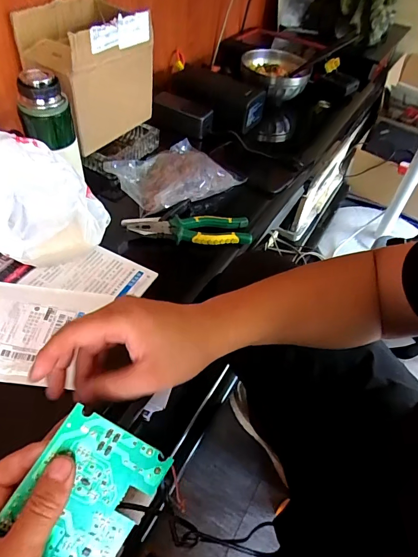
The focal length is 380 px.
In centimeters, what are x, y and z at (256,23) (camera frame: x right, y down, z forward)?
(13.6, -73.8, 109.1)

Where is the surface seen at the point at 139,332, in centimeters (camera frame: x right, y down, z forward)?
(-5.4, 4.2, 28.9)

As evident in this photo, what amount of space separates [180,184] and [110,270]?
0.583 feet

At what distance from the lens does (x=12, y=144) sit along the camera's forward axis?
0.416 metres

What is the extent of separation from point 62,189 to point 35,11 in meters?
0.294

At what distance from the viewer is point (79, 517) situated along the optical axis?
25.7 centimetres

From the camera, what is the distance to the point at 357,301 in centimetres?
38.0

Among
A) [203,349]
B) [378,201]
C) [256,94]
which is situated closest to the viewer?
[203,349]

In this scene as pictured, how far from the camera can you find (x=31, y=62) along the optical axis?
0.549 meters

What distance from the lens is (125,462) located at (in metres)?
0.266

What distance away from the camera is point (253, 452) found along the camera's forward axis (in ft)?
2.551

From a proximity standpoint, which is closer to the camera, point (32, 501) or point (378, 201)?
point (32, 501)

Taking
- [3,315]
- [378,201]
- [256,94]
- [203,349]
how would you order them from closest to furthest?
[203,349] → [3,315] → [256,94] → [378,201]

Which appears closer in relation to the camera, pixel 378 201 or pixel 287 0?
pixel 287 0

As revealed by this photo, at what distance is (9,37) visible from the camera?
0.548 metres

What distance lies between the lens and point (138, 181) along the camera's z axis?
24.66 inches

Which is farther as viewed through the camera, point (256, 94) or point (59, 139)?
point (256, 94)

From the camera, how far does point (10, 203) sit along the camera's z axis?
42.1 centimetres

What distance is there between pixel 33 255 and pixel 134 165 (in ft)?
0.765

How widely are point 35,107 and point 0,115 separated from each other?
0.172 metres

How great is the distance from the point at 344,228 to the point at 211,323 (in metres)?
0.987

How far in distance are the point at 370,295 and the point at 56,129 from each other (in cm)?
42.9

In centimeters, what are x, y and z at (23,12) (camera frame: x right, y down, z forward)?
(-26.0, -37.3, 52.9)
